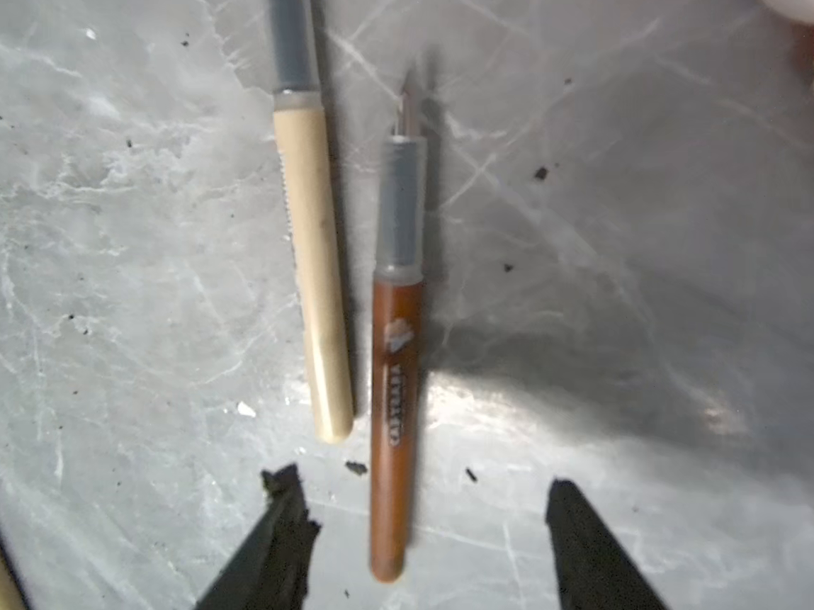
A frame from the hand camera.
range to the uncapped brown pen at (x=394, y=352) from gripper tips (inches): 1.2
side offset from the jaws to the uncapped cream pen at (x=309, y=265) (inches): left by 1.1
required vertical end effector shift to the uncapped cream pen at (x=309, y=265), wrist frame (inches): up by 1.1
the uncapped cream pen at (x=309, y=265) forward offset from the jaw tips along the tool axis (inches): 1.6
